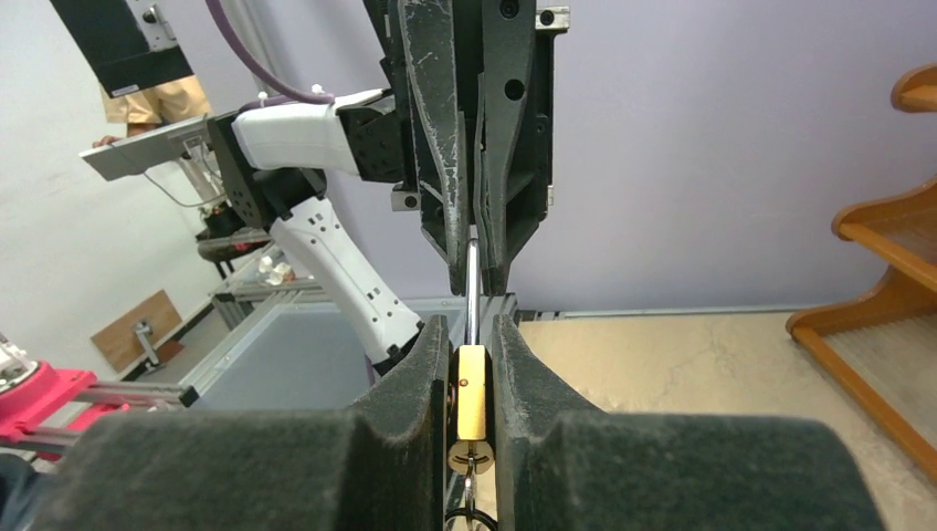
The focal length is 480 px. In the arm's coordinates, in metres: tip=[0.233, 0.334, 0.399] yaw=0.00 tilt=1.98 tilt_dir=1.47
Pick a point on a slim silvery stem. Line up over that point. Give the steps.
Slim silvery stem: pixel (472, 277)
Where the gripper would land: below the picture
Gap right in the picture ≈ 0.002 m
Gap up in the picture ≈ 0.011 m
Picture right, in the arm's axes = (cos(yaw), sin(yaw)) = (cos(0.00), sin(0.00)) = (1.000, 0.000)
Picture up, in the arm's axes = (-sin(yaw), cos(yaw)) = (0.000, 1.000)
Move = gap right × picture right + gap up × picture up = 0.002 × (1.000, 0.000) + 0.011 × (0.000, 1.000) = (0.002, 0.011) m
New position = tip + move = (0.233, 0.334) + (0.002, 0.011) = (0.235, 0.345) m
Length of the move = √(0.002² + 0.011²) = 0.011 m
Lined up before moving (within 0.02 m)? 0.011 < 0.02, so yes
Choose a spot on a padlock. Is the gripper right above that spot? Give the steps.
Padlock: pixel (472, 404)
Where the gripper would land: below the picture
Gap right in the picture ≈ 0.000 m
Gap up in the picture ≈ -0.035 m, ignoring height (the point only appears above the landing spot because of the viewpoint)
Picture right, in the arm's axes = (cos(yaw), sin(yaw)) = (cos(0.00), sin(0.00)) = (1.000, 0.000)
Picture up, in the arm's axes = (-sin(yaw), cos(yaw)) = (0.000, 1.000)
Move = gap right × picture right + gap up × picture up = 0.000 × (1.000, 0.000) + (-0.035) × (0.000, 1.000) = (0.000, -0.035) m
New position = tip + move = (0.233, 0.334) + (0.000, -0.035) = (0.233, 0.299) m
Length of the move = √(0.000² + (-0.035)²) = 0.035 m
Lined up (within 0.02 m)? 0.035 ≥ 0.02, so no
